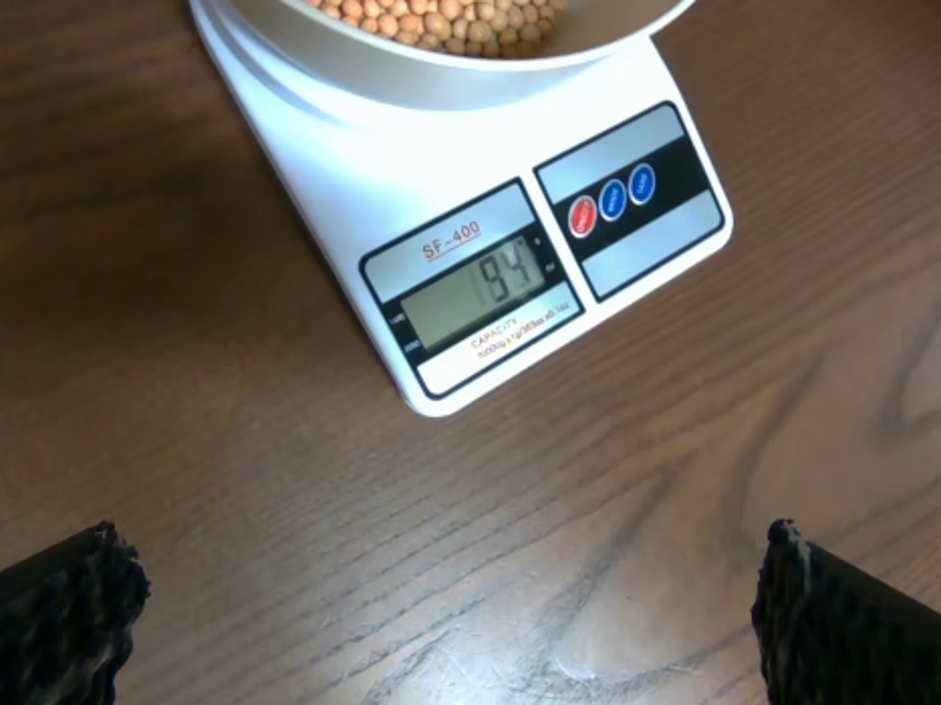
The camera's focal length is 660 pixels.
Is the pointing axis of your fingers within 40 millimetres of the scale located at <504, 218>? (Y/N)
Y
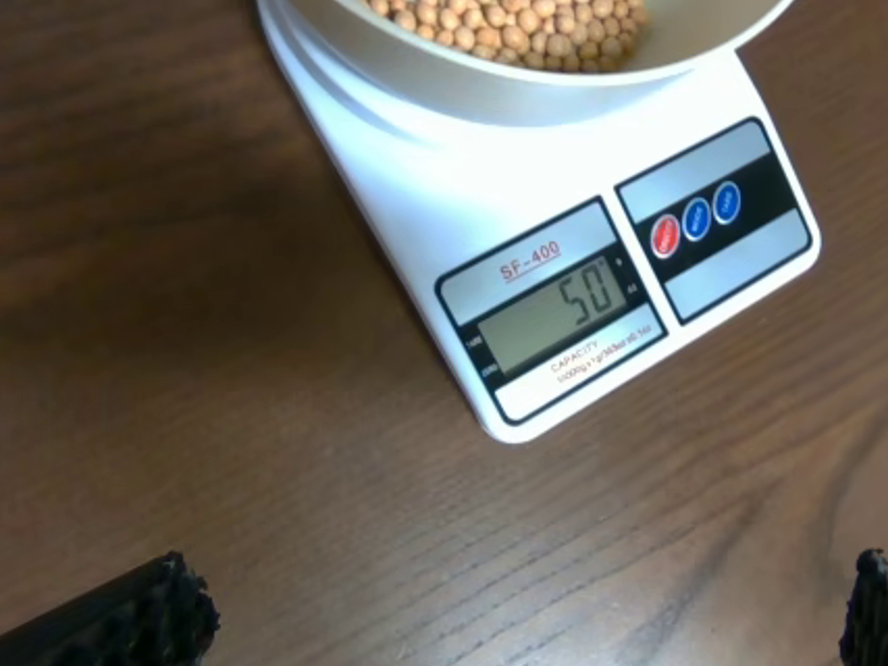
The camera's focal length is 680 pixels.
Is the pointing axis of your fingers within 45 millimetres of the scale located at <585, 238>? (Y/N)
Y
